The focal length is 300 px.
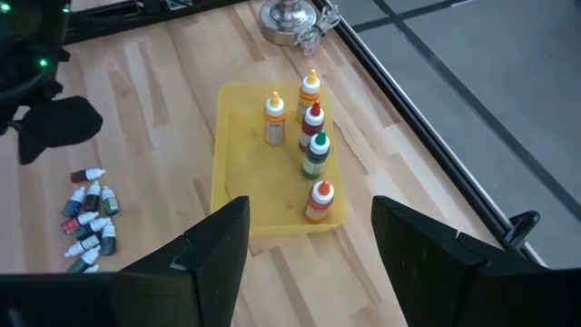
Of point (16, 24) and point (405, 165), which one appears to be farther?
point (405, 165)

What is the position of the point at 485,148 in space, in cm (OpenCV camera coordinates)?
(105.6, -6.6, 156.4)

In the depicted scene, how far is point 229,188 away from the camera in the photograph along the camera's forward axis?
1.587 ft

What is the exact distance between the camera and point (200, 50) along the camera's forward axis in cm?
62.8

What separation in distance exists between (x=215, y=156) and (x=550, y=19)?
9.146 ft

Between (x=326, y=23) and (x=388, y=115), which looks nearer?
(x=388, y=115)

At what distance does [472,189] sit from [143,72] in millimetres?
650

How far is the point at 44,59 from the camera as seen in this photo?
0.303 meters

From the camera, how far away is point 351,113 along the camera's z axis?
568mm

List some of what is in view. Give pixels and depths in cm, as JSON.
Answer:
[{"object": "tray", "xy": [309, 231], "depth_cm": 43.6}]

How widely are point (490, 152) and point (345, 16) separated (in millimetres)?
1265

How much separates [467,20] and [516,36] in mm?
344

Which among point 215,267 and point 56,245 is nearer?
point 215,267

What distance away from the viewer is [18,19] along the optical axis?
246mm

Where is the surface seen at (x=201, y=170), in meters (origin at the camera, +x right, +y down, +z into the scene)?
(-0.147, 0.016, 0.495)

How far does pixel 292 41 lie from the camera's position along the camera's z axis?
630 millimetres

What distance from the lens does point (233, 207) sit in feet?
0.311

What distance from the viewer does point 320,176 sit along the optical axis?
0.488 metres
